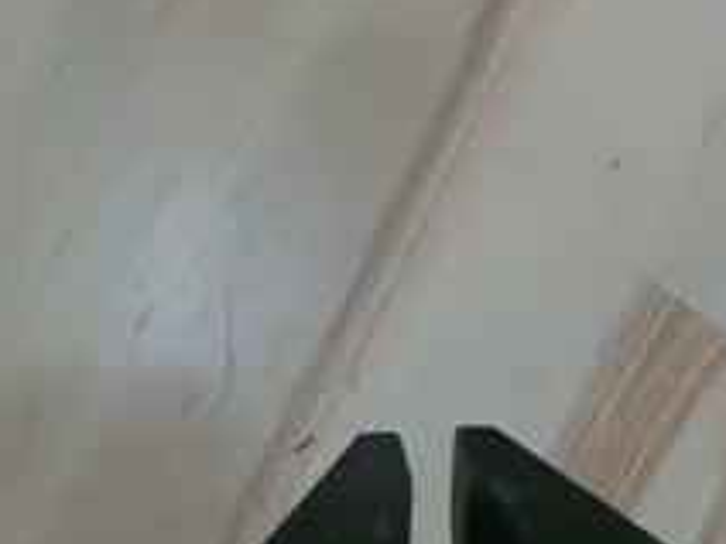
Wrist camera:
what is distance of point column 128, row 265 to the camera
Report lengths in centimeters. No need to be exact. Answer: 20 centimeters or so.
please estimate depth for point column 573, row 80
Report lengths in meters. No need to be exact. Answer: 0.24 meters from the camera.
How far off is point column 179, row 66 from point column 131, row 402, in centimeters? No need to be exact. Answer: roughly 6 centimeters
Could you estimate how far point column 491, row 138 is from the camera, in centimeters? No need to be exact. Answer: 23 centimeters, roughly.
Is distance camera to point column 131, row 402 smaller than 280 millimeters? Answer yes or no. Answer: Yes
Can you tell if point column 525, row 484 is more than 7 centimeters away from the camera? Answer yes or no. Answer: Yes
